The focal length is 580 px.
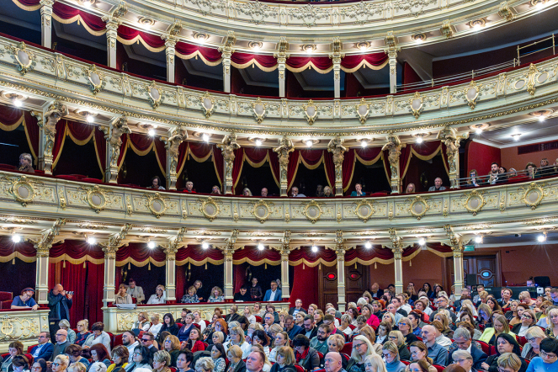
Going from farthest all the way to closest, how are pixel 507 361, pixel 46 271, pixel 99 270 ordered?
pixel 99 270
pixel 46 271
pixel 507 361

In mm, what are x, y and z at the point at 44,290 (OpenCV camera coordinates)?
(-5585, 2494, 13978)

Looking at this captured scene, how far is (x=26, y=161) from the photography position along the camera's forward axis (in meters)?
14.3

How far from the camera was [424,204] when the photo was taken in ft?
57.0

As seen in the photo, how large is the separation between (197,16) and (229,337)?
12.7 metres

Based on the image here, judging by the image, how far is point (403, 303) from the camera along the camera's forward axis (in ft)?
35.0

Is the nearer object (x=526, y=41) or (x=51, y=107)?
(x=51, y=107)

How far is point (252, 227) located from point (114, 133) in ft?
16.0

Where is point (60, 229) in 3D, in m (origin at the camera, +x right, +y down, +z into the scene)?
(-5.29, 1.05, 14.19)

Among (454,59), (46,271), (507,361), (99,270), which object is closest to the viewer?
(507,361)

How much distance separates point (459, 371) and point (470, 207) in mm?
12893

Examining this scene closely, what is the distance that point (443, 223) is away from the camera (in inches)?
666

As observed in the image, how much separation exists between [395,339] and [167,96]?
12339mm

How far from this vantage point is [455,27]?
17948 millimetres

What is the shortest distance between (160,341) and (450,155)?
11909mm

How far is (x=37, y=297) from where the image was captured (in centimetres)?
1405

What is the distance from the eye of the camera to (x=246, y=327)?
10389 mm

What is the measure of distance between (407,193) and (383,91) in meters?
5.10

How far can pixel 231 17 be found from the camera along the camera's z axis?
1864 cm

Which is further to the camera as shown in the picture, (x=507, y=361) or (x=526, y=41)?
(x=526, y=41)

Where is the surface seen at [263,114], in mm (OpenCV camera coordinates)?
(-477, -2305, 18528)

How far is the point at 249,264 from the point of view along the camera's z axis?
63.8ft

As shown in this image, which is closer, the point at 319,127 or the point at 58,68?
the point at 58,68
